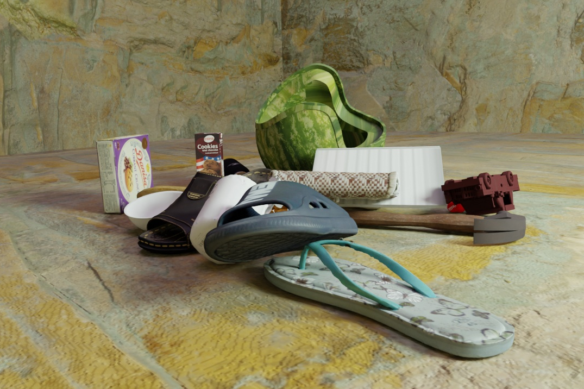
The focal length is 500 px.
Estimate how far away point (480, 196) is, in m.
0.75
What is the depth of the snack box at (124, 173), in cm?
101.2
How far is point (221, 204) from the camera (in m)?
0.62
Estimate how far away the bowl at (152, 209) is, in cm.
82.1
